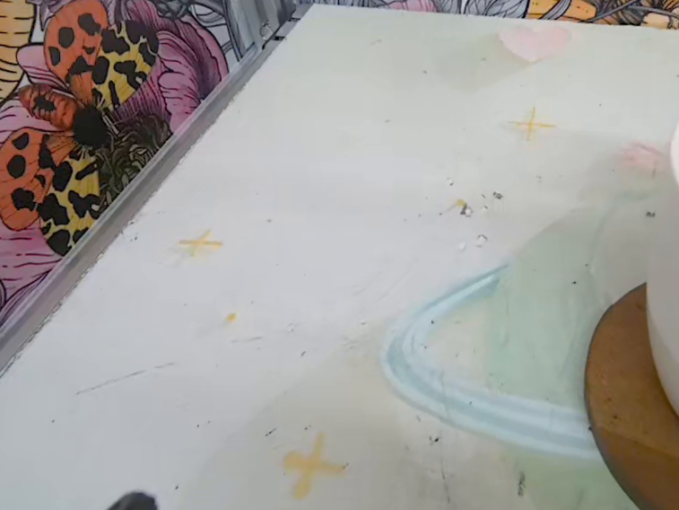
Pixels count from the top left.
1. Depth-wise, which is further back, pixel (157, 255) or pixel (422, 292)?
pixel (157, 255)
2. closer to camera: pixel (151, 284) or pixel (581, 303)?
pixel (581, 303)
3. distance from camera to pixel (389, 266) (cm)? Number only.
29.1
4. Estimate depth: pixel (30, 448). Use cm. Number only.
26.9
